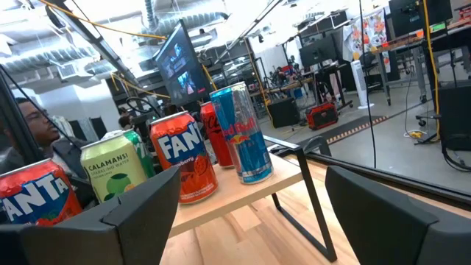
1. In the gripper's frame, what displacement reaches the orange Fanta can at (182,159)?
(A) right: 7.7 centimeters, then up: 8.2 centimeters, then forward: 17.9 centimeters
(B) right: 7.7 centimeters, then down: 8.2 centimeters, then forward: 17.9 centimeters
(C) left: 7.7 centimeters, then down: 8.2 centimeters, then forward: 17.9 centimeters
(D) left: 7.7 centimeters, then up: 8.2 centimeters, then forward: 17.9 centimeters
C
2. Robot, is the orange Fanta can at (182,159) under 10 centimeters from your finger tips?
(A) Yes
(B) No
B
